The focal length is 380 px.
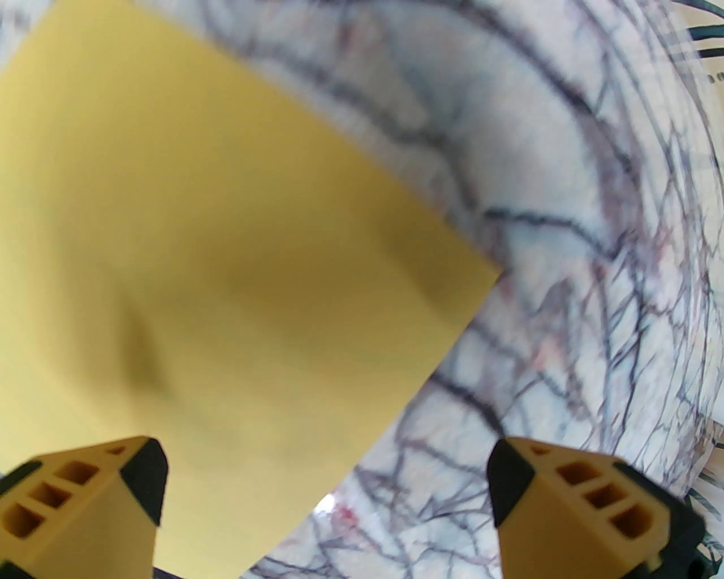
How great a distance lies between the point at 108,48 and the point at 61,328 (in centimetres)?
9.1

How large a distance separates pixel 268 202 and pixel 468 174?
0.218 ft

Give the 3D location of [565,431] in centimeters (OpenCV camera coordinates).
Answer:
(12.4, 8.0, 15.4)

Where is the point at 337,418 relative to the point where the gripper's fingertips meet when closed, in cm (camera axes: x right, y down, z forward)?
(0.8, 0.2, 3.1)

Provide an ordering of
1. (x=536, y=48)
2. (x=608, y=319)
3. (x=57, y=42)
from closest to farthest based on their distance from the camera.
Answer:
(x=57, y=42), (x=536, y=48), (x=608, y=319)

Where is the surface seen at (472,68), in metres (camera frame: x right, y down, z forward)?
(0.052, -0.075, 0.111)

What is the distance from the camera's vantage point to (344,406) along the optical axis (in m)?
0.122

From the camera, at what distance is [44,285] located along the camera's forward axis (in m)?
0.095

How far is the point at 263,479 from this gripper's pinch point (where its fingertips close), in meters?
0.044

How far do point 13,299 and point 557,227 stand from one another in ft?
0.670

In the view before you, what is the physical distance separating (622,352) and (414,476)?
0.446 ft

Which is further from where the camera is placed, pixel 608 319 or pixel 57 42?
pixel 608 319

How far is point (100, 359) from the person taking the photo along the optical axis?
10.3cm

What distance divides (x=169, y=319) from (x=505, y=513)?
0.366 feet

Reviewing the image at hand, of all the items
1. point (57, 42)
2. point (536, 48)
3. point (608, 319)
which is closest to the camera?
point (57, 42)

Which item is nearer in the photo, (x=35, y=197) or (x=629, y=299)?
(x=35, y=197)

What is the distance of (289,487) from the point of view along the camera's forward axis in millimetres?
124

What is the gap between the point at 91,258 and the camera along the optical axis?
97 millimetres

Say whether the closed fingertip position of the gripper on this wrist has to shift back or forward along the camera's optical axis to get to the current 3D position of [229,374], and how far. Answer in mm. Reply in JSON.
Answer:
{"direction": "forward", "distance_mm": 21}

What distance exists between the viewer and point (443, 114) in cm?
11.2

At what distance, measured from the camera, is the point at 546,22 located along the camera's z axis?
11.4cm

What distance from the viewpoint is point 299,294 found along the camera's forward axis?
113 mm

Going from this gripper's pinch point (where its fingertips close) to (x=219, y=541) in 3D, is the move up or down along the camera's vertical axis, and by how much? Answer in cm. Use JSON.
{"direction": "down", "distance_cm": 6.5}

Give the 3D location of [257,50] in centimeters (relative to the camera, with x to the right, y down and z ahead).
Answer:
(-2.1, -6.8, 9.7)

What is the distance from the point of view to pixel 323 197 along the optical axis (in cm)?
10.9

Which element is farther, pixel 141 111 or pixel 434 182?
pixel 434 182

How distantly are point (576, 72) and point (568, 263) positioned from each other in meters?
0.089
